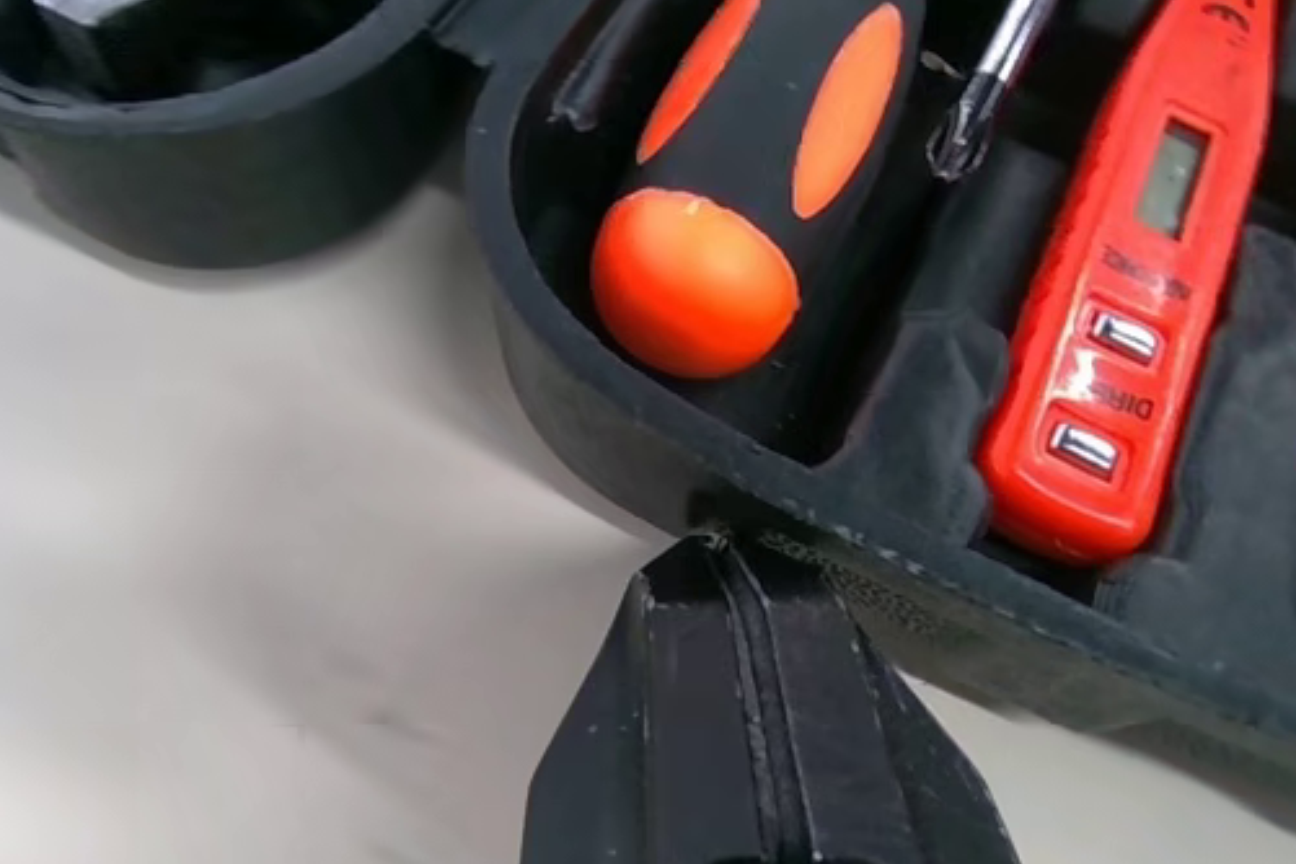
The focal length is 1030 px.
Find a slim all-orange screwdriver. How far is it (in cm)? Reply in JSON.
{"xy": [1082, 438], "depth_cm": 9.8}
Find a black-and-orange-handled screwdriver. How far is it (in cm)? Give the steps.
Pixel: (777, 117)
Opposite edges: (682, 66), (881, 165)
Span in the image = sqrt((881 - 682)^2 + (165 - 66)^2) = 222 px
Real span ≈ 2.3 cm
Distance = focal length * real span / span in the image = 1030 * 2.3 / 222 = 10.7 cm
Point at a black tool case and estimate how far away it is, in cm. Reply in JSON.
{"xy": [301, 102], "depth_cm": 9.6}
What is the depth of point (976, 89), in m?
0.112
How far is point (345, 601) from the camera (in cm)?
10.4
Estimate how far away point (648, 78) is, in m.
0.108
